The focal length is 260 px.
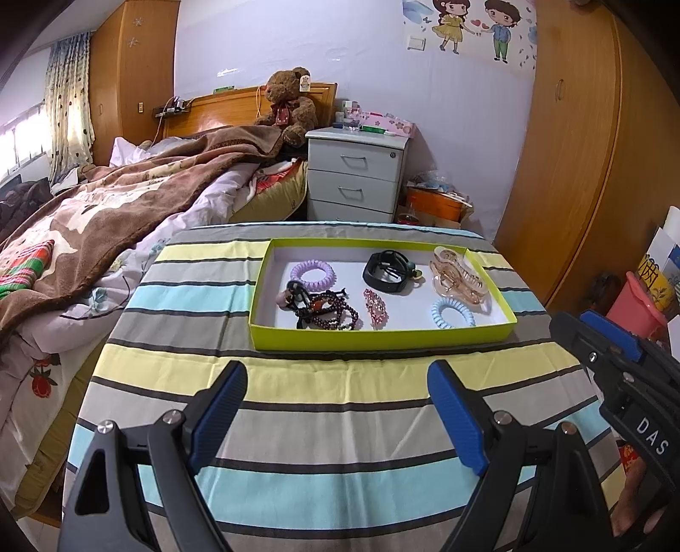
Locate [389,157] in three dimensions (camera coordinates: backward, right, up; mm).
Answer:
(-896, 206, 520)

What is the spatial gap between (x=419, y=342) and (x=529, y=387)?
140 millimetres

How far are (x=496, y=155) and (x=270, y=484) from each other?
5.175 ft

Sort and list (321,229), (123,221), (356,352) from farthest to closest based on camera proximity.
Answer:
(123,221), (321,229), (356,352)

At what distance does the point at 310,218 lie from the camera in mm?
1176

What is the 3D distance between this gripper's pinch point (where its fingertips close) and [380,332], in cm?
9.6

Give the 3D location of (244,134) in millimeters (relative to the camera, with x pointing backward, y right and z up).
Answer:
(-952, -408, 699)

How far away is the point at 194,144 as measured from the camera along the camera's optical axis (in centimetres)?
100.4

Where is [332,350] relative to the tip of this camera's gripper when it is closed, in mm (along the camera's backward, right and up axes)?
(-105, -4, -19)

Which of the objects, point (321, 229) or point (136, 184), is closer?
point (321, 229)

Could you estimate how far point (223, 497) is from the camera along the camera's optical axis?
0.129 m

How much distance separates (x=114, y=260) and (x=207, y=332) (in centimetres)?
38.7

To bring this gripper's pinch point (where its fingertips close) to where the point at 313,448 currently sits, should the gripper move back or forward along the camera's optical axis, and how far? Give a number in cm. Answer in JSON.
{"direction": "forward", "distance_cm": 3.8}

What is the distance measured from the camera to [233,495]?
5.18 inches

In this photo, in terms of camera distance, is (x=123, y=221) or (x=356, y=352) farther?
(x=123, y=221)

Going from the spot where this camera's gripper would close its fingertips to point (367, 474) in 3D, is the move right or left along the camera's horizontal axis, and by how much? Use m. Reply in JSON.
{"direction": "right", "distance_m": 0.023}

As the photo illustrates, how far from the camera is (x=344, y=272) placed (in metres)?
0.327

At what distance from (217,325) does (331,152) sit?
0.927 meters

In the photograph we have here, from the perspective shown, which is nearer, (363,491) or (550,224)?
(363,491)

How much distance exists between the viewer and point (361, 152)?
3.008 feet

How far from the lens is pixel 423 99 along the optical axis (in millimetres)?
1043

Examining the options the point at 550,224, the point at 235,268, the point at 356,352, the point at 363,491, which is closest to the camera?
the point at 363,491

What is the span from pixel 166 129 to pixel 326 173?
1.633 m

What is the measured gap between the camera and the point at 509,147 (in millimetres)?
1020

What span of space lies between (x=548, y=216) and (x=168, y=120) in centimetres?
248.9

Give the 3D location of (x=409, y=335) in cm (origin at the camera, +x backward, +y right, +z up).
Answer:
(-22.6, 6.6, -3.9)

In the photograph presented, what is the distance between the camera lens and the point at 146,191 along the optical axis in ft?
2.383
